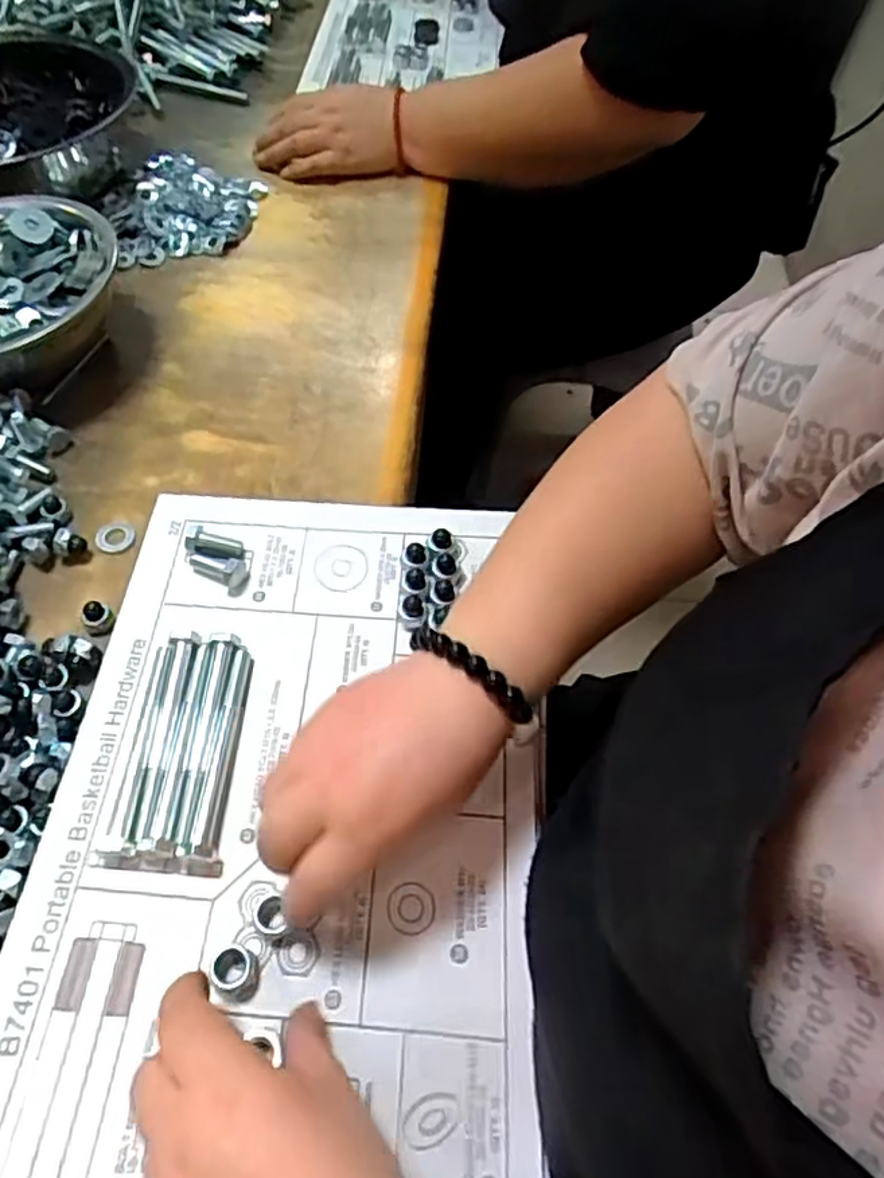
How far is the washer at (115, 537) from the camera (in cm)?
47.4
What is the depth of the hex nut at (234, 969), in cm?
31.6
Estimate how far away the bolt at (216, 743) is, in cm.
36.8
